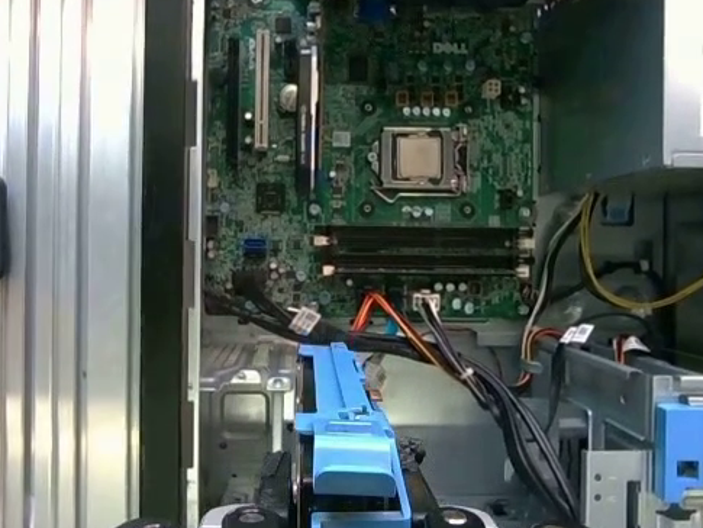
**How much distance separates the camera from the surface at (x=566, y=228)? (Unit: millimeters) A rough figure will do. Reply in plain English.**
The surface at (x=566, y=228) sits about 432 mm away.

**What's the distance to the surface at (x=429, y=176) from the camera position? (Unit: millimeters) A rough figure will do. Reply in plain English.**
Depth: 424 mm.

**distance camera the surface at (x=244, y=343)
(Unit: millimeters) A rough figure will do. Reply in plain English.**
415 mm or so.

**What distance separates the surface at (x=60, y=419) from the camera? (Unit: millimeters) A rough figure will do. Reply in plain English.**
About 421 mm.

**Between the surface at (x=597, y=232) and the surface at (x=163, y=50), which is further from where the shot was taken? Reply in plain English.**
Probably the surface at (x=597, y=232).

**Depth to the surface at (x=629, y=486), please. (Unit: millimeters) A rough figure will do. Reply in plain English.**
Close to 296 mm.

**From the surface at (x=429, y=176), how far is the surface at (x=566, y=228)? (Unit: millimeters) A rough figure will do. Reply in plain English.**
Straight line: 107 mm.

